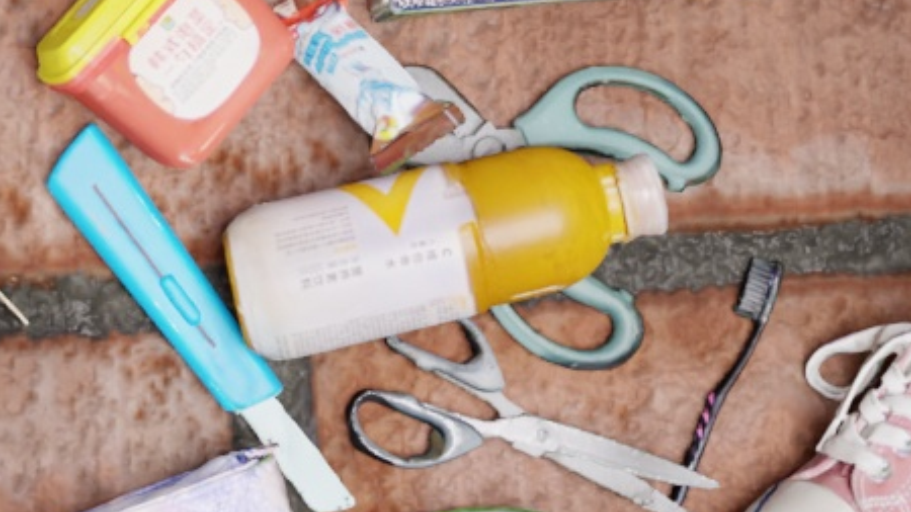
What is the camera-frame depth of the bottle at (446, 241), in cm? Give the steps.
Edge pixels: (234, 291), (665, 190)
Real size parallel to the image plane ~ 19.2 cm
Apparent size = sqrt((665 - 234)**2 + (291 - 190)**2) = 443 px
Focal length ~ 1860 px
Depth = focal length * real size / apparent size = 1860 * 19.2 / 443 = 80.6 cm
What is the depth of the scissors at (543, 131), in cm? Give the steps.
Edge pixels: (411, 159), (720, 159)
Real size parallel to the image plane ~ 14.2 cm
Apparent size = 720 - 411 = 309 px
Depth = focal length * real size / apparent size = 1860 * 14.2 / 309 = 85.5 cm
